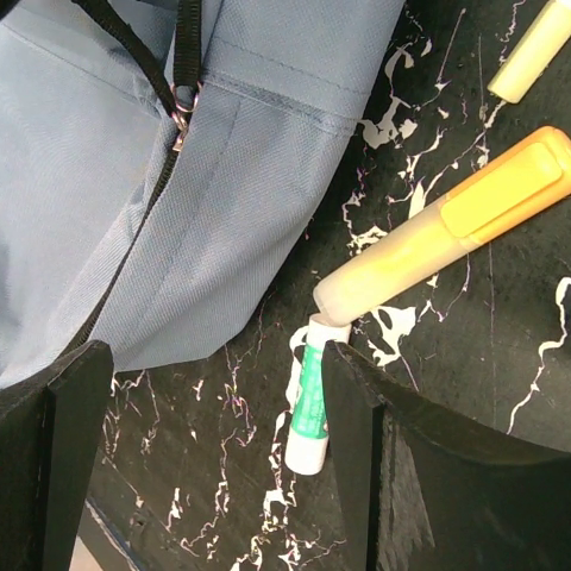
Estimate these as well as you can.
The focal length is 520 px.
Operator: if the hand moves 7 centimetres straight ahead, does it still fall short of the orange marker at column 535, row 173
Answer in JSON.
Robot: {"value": false}
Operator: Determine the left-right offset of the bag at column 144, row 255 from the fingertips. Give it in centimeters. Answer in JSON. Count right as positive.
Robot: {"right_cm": -2.6}
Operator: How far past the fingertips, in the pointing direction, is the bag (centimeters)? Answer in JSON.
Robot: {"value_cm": 4.7}
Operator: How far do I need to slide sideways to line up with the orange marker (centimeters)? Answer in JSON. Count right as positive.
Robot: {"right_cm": 10.4}
